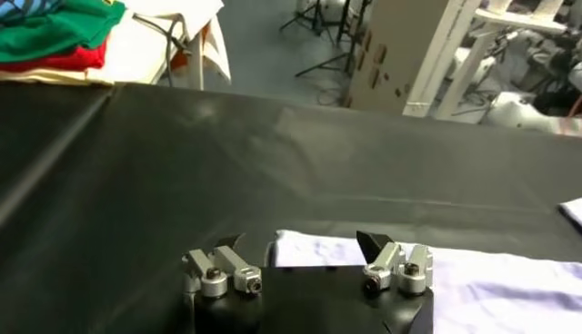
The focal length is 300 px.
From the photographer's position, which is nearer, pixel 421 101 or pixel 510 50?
pixel 421 101

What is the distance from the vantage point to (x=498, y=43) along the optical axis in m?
1.787

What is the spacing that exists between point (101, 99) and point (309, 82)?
1.959 meters

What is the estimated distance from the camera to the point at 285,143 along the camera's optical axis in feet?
1.138

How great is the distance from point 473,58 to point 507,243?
127.3cm

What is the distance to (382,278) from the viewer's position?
155mm

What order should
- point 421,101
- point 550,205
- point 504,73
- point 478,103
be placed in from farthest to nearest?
point 504,73 > point 478,103 > point 421,101 > point 550,205

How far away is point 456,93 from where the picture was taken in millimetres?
1393

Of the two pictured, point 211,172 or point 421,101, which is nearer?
point 211,172

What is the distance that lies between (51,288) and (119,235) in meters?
0.052

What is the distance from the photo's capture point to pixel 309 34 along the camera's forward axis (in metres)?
2.987

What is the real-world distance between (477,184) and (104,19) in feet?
1.888

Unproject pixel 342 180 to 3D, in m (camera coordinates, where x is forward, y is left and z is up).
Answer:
(0.318, -0.054, -0.013)

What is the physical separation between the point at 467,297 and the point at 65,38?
1.632 feet

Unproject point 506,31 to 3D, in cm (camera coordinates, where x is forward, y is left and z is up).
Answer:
(176.8, -128.4, 81.8)

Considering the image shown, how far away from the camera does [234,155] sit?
32.0 cm

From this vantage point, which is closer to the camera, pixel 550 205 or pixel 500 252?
pixel 500 252

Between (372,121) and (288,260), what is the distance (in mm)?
249

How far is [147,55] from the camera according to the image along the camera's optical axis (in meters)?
0.467

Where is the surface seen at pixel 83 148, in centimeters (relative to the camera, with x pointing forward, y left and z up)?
(29.6, 20.8, 2.0)

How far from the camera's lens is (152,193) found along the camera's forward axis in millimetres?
269

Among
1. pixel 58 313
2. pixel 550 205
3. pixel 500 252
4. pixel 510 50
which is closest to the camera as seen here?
pixel 58 313

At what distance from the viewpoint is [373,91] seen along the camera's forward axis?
1521 millimetres
